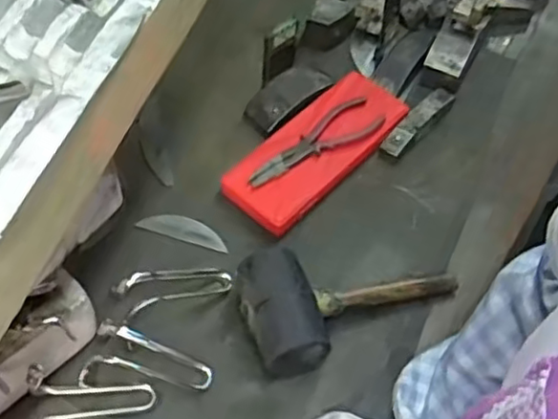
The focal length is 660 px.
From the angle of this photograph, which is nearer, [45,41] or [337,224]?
[45,41]

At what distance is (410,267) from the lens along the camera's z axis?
776 millimetres

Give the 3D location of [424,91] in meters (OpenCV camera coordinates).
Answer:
(0.205, -0.166, 0.940)

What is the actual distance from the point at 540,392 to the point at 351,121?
58.1 cm

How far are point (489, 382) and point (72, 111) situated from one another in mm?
378

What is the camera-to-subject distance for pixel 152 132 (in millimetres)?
859

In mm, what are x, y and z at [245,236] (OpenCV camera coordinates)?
(-40, 32, 780)

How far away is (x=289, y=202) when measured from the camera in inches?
30.94

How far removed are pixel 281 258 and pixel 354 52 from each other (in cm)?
43.7

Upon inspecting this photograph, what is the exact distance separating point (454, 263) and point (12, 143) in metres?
0.513

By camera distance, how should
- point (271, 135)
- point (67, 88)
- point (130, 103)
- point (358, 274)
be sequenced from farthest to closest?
1. point (271, 135)
2. point (358, 274)
3. point (130, 103)
4. point (67, 88)

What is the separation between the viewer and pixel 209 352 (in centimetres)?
68.8

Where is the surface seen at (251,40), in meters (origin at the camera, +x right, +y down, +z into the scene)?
(-0.041, -0.255, 1.001)

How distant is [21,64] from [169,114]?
42.8 cm

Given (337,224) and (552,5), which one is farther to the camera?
(552,5)

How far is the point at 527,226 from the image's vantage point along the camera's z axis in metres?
0.823

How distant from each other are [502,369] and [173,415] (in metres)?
0.311

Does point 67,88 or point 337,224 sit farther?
point 337,224

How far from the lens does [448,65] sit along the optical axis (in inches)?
35.98

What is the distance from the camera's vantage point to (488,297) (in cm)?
53.3

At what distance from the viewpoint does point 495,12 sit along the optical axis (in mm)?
1014

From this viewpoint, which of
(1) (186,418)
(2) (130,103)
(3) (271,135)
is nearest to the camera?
(2) (130,103)

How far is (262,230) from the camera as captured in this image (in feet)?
2.573
